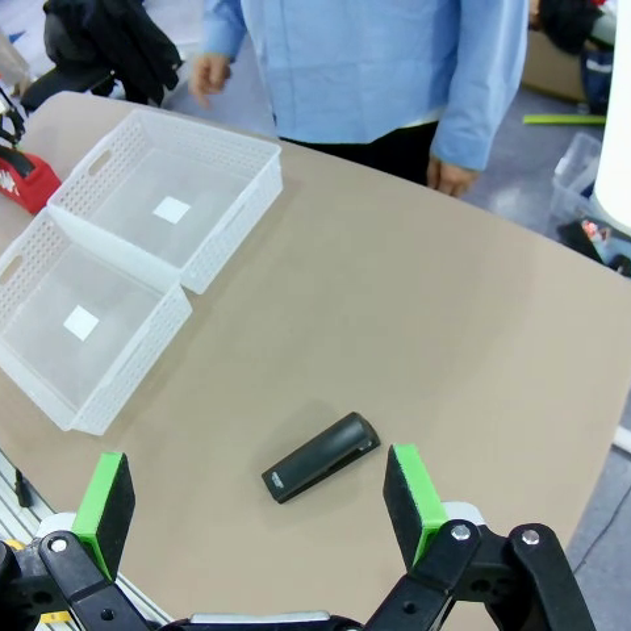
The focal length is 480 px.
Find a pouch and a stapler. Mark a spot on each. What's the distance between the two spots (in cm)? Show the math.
Pouch: pixel (20, 178), depth ~ 70.3 cm
Stapler: pixel (321, 455), depth ~ 42.5 cm
Offset in the image plane ~ 57.6 cm
Depth offset = 70.3 - 42.5 = 27.8 cm
Total distance = sqrt(offset in the image plane**2 + depth offset**2) = sqrt(57.6**2 + 27.8**2) = 64.0 cm
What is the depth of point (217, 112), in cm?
220.8
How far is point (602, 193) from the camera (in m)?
0.518
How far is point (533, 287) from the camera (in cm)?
48.9
